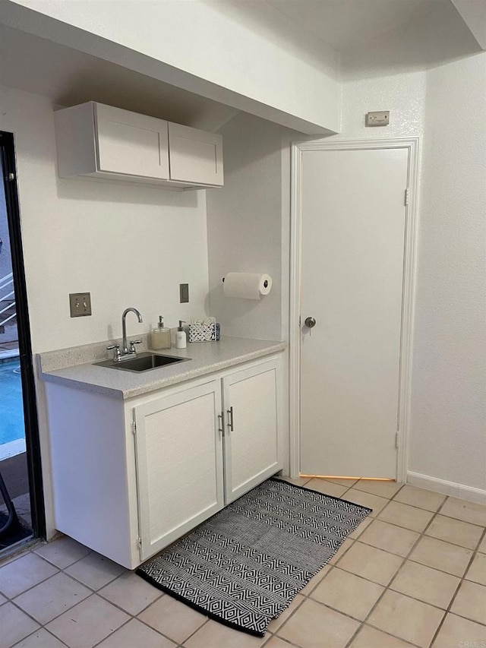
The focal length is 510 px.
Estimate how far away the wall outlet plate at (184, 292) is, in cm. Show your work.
Opposite edges: (184, 283), (184, 303)
True span ≈ 12.3 cm
Apparent span = 303 − 283 = 20 px
Distance = focal length × true span ÷ apparent span = 510 × 12.3 ÷ 20 = 313.6 cm
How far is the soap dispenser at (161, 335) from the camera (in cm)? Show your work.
Opposite edges: (160, 315), (162, 350)
True span ≈ 19.4 cm
Apparent span = √((162 − 160)² + (350 − 315)²) = 35 px
Distance = focal length × true span ÷ apparent span = 510 × 19.4 ÷ 35 = 282.7 cm
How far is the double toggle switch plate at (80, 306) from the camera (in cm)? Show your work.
Opposite edges: (80, 292), (80, 317)
True span ≈ 12.1 cm
Apparent span = 317 − 292 = 25 px
Distance = focal length × true span ÷ apparent span = 510 × 12.1 ÷ 25 = 246.8 cm
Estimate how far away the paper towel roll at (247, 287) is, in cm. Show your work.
Opposite edges: (222, 283), (272, 286)
True span ≈ 29.1 cm
Apparent span = √((272 − 222)² + (286 − 283)²) = 50 px
Distance = focal length × true span ÷ apparent span = 510 × 29.1 ÷ 50 = 296.8 cm
